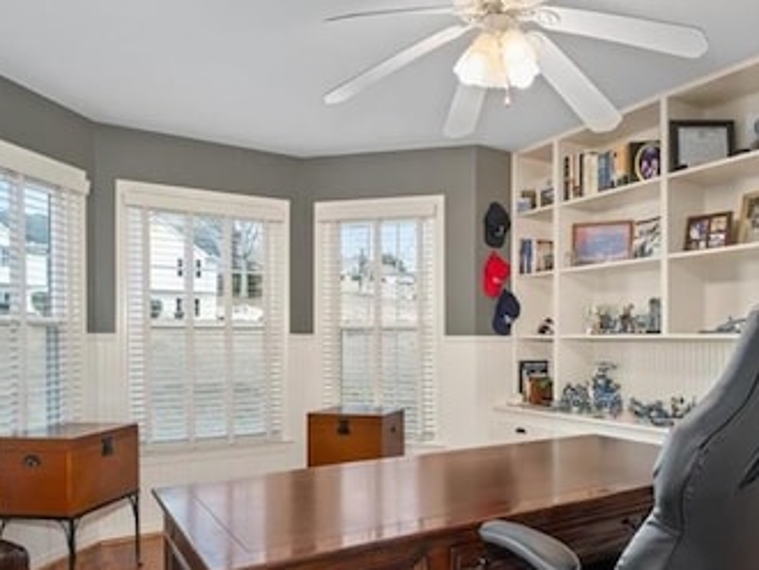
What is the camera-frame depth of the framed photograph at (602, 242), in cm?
397.9
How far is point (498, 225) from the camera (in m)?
4.352
